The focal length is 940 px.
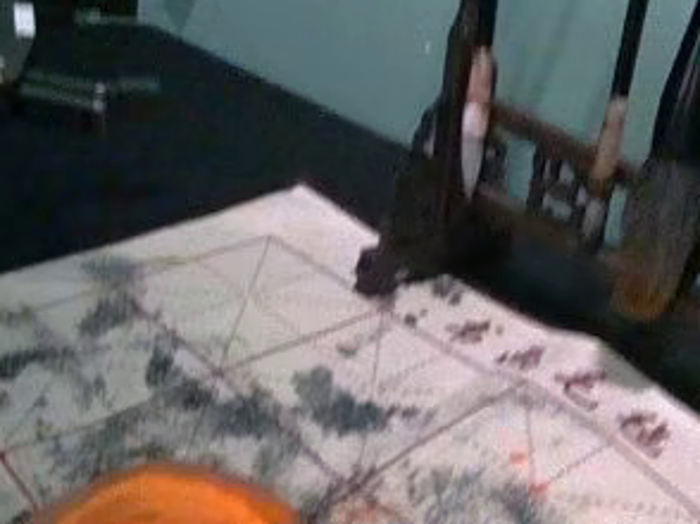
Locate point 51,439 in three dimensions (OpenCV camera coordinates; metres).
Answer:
(-0.119, 0.072, 0.387)

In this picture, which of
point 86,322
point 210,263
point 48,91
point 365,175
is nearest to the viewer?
point 48,91

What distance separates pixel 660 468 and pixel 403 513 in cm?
11.1

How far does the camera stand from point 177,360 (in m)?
0.440

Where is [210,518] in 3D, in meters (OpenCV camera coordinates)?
(-0.048, 0.090, 0.331)

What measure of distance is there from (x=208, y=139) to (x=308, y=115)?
0.290ft

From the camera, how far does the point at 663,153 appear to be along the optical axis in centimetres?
34.5

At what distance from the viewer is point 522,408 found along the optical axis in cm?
39.9

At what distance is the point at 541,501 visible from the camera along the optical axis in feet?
1.155

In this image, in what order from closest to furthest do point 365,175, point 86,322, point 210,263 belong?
point 86,322 → point 210,263 → point 365,175

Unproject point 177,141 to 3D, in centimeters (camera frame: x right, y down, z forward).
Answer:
(-11.7, -8.2, 66.9)

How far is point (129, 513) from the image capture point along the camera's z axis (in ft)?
1.097

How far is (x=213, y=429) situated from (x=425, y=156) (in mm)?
177

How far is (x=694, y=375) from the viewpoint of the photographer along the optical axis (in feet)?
1.422

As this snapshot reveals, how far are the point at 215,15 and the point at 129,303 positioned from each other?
1.417 feet

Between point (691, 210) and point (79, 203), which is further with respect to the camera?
point (79, 203)

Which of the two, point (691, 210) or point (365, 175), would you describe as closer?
point (691, 210)

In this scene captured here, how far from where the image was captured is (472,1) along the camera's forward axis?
442 mm

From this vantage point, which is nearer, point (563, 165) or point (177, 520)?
point (177, 520)

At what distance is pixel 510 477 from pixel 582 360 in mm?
92

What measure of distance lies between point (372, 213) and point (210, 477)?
267 millimetres

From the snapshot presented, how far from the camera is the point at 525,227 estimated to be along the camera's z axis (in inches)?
17.91

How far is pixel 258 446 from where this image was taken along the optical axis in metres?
0.388
